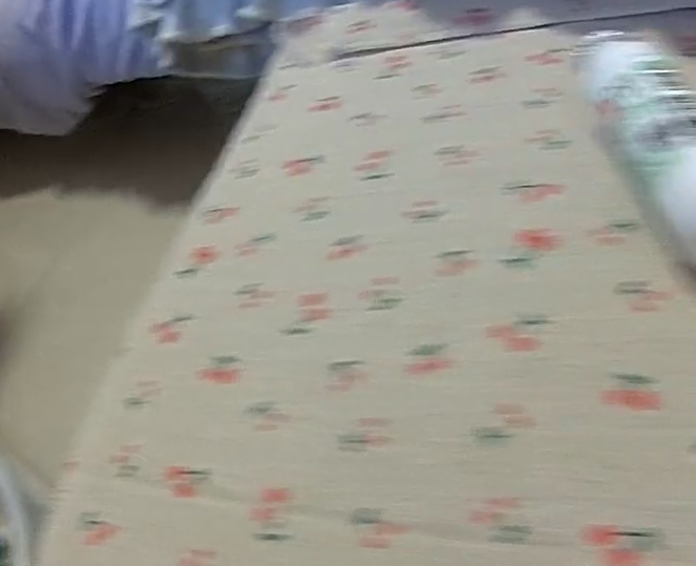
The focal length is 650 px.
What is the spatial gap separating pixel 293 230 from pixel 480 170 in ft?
0.271

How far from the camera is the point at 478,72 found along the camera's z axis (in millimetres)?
299

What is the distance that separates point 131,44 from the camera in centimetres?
68.8

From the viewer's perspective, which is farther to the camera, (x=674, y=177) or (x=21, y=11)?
(x=21, y=11)

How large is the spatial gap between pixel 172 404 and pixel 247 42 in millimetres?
388

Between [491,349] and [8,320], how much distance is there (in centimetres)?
99.4

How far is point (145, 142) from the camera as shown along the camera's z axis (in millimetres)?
1117

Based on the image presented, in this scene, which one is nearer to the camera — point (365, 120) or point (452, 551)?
point (452, 551)

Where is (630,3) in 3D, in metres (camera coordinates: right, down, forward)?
(0.135, -0.147, 0.283)

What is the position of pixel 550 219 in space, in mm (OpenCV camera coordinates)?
(72, -24, 226)

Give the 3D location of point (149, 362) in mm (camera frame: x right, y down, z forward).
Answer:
(-85, 32, 268)

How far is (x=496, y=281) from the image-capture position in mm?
219

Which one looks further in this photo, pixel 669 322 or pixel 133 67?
pixel 133 67

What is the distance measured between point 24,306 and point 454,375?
3.167ft

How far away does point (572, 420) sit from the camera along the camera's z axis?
17.8cm

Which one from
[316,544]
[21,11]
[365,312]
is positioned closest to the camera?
[316,544]

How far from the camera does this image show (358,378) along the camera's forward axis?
21.8 cm

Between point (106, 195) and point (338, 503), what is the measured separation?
0.991m

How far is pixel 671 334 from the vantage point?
0.181 meters

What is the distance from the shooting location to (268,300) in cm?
25.9

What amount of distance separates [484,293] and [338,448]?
72 millimetres

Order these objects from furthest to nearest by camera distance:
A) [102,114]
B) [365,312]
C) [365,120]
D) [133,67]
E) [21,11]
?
[102,114] > [21,11] > [133,67] > [365,120] > [365,312]

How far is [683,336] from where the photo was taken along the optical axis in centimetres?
17.8
